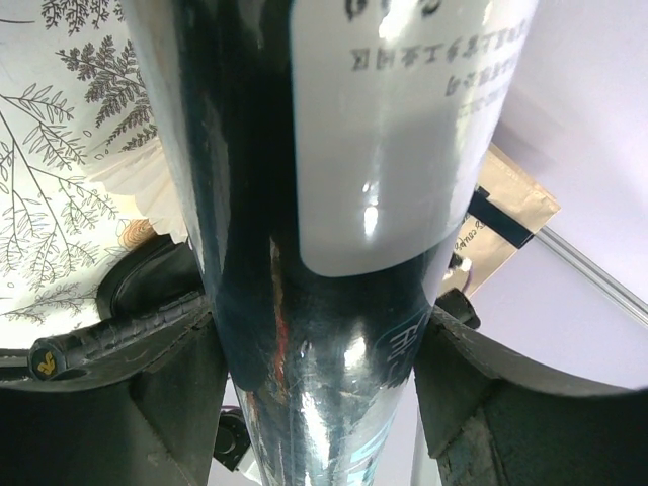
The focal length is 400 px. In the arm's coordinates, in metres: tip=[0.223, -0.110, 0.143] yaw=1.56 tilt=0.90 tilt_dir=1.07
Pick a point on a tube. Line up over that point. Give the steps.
Tube: at (334, 203)
Spot straight below the gripper: (105, 98)
Error right in the picture ≈ 0.001 m
Error up in the picture ≈ 0.088 m, after correcting for the viewing angle (in raw pixels, the point is below the landing spot)
Picture right, in the arm's axes = (cos(yaw), sin(yaw)) = (cos(1.56), sin(1.56)) = (0.011, 1.000)
Picture up, in the arm's axes = (-sin(yaw), cos(yaw)) = (-1.000, 0.011)
Move = error right × picture right + error up × picture up = 0.001 × (0.011, 1.000) + 0.088 × (-1.000, 0.011) = (-0.088, 0.002) m
Goal = tip + move = (0.223, -0.110) + (-0.088, 0.002) = (0.135, -0.108) m
Distance to move = √((-0.088)² + 0.002²) = 0.088 m
Lined up before the move (within 0.02 m)? 0.088 ≥ 0.02, so no
